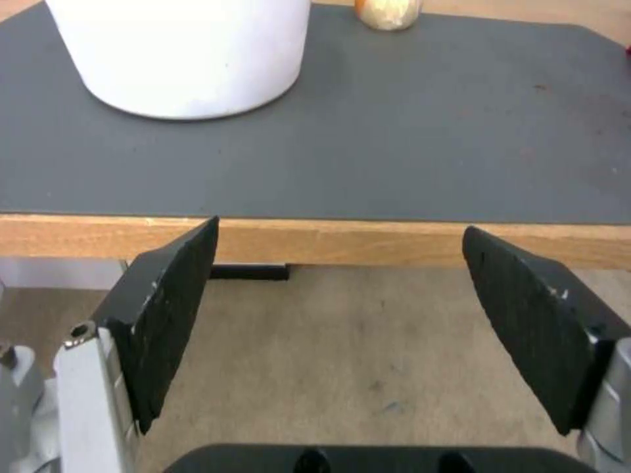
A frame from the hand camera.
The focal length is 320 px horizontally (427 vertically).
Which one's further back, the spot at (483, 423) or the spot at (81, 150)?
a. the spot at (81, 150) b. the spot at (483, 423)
b
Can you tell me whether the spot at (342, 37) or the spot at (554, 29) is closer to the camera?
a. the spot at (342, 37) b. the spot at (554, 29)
a
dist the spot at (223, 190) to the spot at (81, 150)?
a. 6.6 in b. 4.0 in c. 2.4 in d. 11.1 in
b
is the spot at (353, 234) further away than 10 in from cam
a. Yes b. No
b
